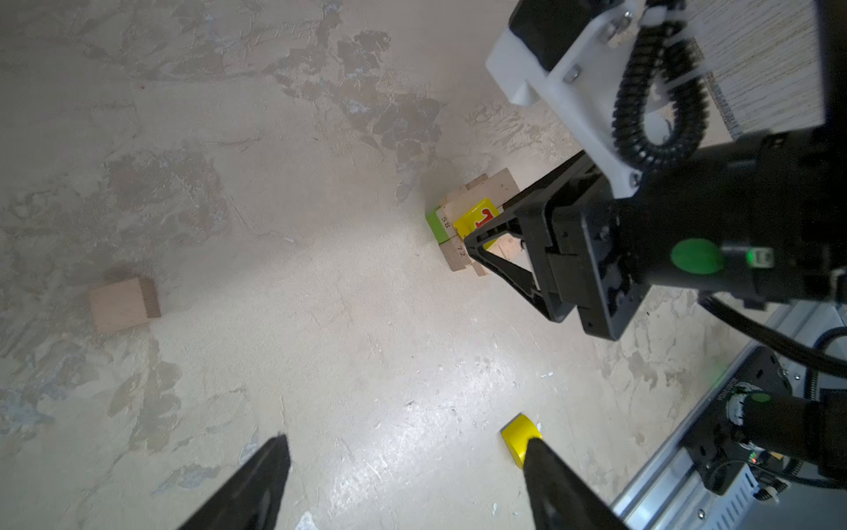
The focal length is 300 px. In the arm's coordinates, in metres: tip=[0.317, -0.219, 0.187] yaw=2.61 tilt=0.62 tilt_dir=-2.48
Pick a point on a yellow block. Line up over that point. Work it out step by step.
Yellow block: pixel (519, 431)
Spot straight below the gripper: (353, 340)
Offset right in the image ~ 0.157 m
Offset up in the image ~ -0.085 m
Image right, in the arm's axes = (cos(yaw), sin(yaw)) = (cos(2.61), sin(2.61)) = (-0.862, 0.507)
Image up, in the arm's axes = (-sin(yaw), cos(yaw)) = (-0.507, -0.862)
Move = offset right * image right + offset up * image up = 0.157 * (-0.862, 0.507) + (-0.085) * (-0.507, -0.862) = (-0.092, 0.153) m
New position = tip + move = (0.317, -0.219) + (-0.092, 0.153) = (0.225, -0.066) m
Distance to move = sqrt((-0.092)**2 + 0.153**2) = 0.179 m
Lined up already (within 0.02 m)? 0.179 >= 0.02, so no
